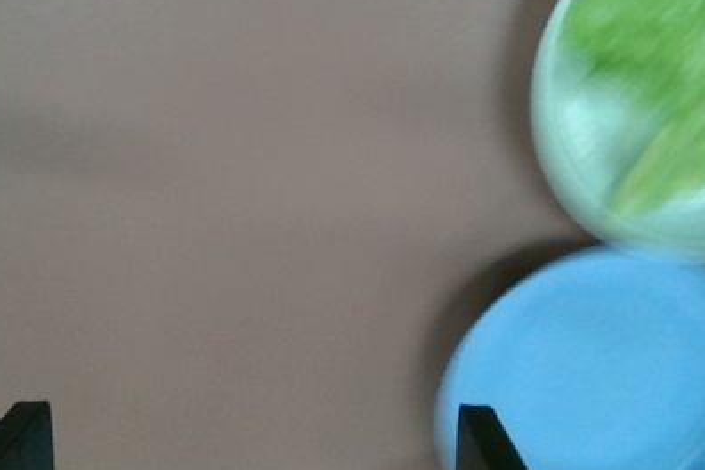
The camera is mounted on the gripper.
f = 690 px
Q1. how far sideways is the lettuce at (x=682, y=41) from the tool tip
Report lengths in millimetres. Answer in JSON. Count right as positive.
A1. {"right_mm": 215}

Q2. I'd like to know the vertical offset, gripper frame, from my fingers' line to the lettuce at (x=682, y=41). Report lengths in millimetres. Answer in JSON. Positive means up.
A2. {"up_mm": 119}

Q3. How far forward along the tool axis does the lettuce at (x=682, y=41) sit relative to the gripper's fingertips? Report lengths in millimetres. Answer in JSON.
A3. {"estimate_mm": 212}

